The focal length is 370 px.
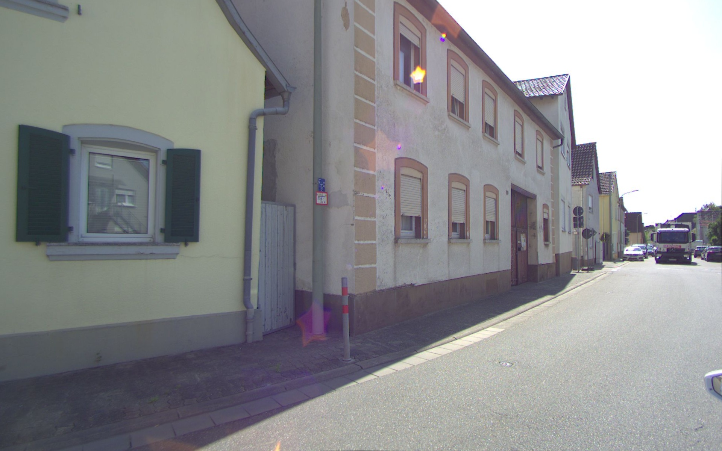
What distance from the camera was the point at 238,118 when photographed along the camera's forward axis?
539 cm

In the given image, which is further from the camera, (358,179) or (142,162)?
(358,179)

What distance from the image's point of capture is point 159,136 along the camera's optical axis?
4.75 meters

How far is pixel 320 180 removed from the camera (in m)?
5.88

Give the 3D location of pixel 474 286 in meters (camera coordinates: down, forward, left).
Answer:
(1.45, 9.57, -2.86)

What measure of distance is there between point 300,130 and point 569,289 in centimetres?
936

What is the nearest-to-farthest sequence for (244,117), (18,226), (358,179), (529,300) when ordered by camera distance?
(18,226) → (244,117) → (358,179) → (529,300)

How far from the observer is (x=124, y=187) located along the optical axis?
478 cm

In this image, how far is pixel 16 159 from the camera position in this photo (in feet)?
12.8

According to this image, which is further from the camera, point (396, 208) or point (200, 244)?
point (396, 208)

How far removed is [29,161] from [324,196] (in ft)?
11.7

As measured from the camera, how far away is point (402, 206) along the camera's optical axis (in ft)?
22.8

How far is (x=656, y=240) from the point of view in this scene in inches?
1301

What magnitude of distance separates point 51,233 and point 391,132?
4992 mm

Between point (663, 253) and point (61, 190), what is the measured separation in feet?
136

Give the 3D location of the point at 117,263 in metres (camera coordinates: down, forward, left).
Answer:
(0.41, 4.46, 2.96)

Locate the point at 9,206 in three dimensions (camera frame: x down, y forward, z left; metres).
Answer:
(-0.22, 3.86, 3.70)

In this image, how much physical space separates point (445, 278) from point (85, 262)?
6.45 metres

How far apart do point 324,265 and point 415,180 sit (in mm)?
2609

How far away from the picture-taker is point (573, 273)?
55.2ft

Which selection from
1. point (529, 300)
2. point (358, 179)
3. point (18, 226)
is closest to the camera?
point (18, 226)

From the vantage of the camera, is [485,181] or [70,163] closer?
[70,163]

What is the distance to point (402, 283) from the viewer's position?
6782 mm
